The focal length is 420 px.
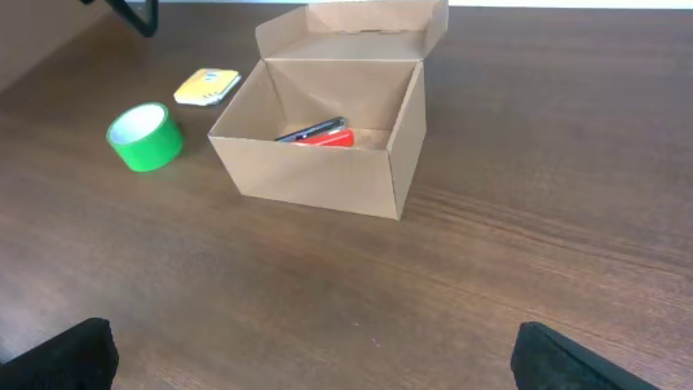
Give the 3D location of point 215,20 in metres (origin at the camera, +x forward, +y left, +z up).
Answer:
(0.838, 0.271, 0.362)

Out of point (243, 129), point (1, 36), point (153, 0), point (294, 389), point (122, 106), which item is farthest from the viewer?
point (1, 36)

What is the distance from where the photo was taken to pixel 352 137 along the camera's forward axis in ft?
1.666

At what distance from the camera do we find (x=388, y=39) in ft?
1.708

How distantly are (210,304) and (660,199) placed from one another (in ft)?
1.424

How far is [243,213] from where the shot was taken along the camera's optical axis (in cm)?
48.1

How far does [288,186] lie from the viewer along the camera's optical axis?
449 millimetres

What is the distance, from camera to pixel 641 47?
1.778 feet

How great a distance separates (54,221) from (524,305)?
1.854 feet

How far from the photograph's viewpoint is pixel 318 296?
1.303 feet

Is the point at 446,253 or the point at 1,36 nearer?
the point at 446,253

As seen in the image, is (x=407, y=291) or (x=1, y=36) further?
(x=1, y=36)

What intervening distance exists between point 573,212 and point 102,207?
549 millimetres

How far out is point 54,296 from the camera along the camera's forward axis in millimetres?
451

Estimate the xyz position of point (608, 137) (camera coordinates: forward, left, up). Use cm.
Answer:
(45.8, -27.5, 6.1)

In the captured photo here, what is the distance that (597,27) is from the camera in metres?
0.584

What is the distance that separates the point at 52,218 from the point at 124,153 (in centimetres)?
13.3

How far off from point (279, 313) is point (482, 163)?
26.5 cm

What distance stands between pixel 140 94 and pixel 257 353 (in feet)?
1.758

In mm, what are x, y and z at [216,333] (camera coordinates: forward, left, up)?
(389, 123, -131)

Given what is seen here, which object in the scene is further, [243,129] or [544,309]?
[243,129]

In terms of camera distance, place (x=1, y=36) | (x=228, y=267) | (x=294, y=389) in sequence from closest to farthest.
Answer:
(x=294, y=389), (x=228, y=267), (x=1, y=36)

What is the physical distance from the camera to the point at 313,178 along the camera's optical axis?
42.3 cm
